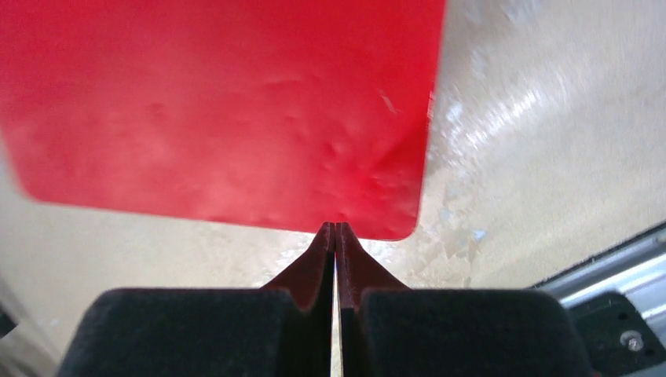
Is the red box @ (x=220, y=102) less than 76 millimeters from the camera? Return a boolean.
false

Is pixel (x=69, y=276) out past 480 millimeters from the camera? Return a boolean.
false

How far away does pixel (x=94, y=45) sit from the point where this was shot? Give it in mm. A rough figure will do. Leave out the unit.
165

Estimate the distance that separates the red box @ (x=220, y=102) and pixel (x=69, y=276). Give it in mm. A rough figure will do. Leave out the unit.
300

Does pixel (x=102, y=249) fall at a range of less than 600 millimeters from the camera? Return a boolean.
true

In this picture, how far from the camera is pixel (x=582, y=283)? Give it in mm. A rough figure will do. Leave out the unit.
248

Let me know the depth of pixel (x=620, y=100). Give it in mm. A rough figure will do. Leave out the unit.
197

